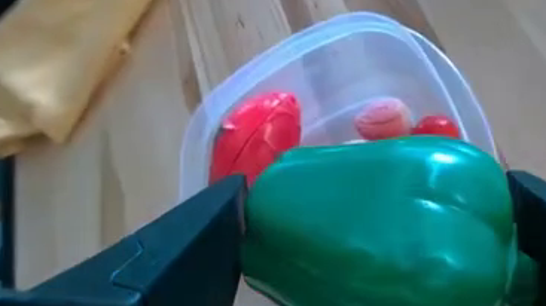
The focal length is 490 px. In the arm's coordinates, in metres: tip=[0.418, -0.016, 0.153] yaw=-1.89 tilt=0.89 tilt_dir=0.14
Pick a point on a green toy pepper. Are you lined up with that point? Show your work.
Green toy pepper: at (381, 230)
Going straight down, the gripper lands at: (378, 194)
Gap right in the picture ~ 0.009 m
Gap up in the picture ~ -0.012 m
Picture right, in the arm's axes = (cos(yaw), sin(yaw)) = (cos(-1.89), sin(-1.89)) = (-0.314, -0.949)
Picture up, in the arm's axes = (-sin(yaw), cos(yaw)) = (0.949, -0.314)
Move = gap right * picture right + gap up * picture up = 0.009 * (-0.314, -0.949) + (-0.012) * (0.949, -0.314) = (-0.014, -0.005) m
New position = tip + move = (0.418, -0.016) + (-0.014, -0.005) = (0.404, -0.021) m
Distance to move = sqrt((-0.014)**2 + (-0.005)**2) = 0.015 m
Lined up (within 0.02 m)? 0.015 < 0.02, so yes
